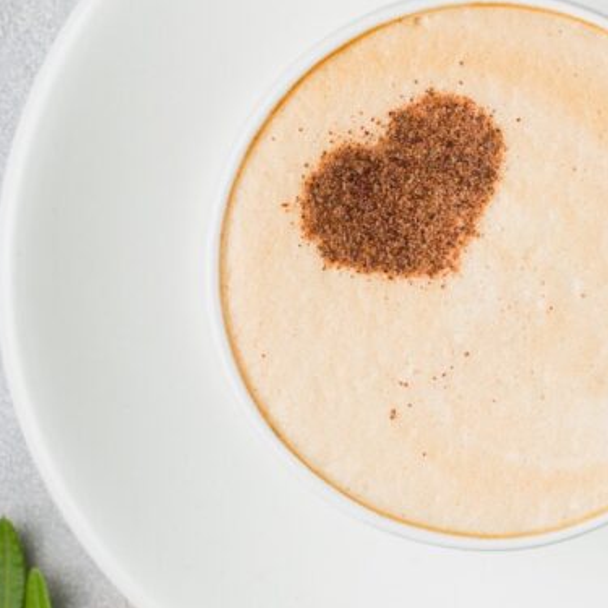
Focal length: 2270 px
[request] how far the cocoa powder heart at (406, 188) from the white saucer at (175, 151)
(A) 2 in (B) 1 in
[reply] (A) 2 in
